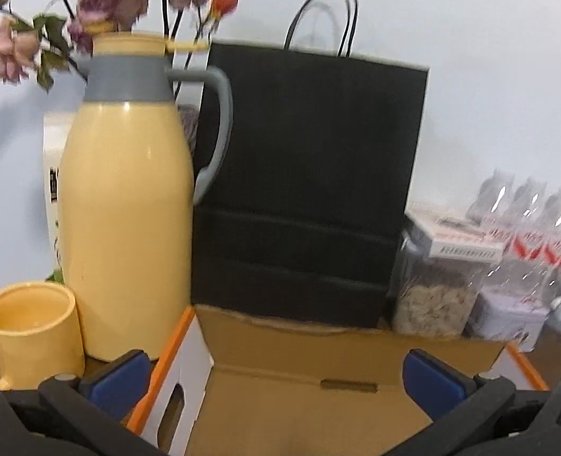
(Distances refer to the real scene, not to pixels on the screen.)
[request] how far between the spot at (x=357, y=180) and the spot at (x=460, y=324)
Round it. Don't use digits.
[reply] twenty-three centimetres
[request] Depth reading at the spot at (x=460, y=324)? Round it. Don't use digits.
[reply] forty-seven centimetres
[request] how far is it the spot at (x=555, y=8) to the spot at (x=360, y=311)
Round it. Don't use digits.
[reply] fifty-seven centimetres
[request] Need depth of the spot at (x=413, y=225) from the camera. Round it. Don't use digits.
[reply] forty-six centimetres
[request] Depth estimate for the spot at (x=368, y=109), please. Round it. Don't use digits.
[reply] forty-two centimetres
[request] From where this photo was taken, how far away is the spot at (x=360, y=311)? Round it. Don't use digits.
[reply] forty-eight centimetres
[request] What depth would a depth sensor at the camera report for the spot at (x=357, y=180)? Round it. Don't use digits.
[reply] forty-four centimetres
